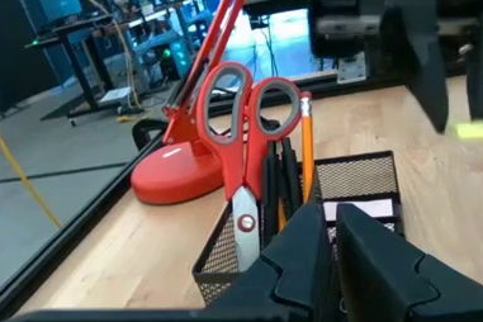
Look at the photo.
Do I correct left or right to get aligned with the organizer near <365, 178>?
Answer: right
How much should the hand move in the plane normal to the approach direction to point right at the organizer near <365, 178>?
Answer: 62 mm right, then 102 mm down
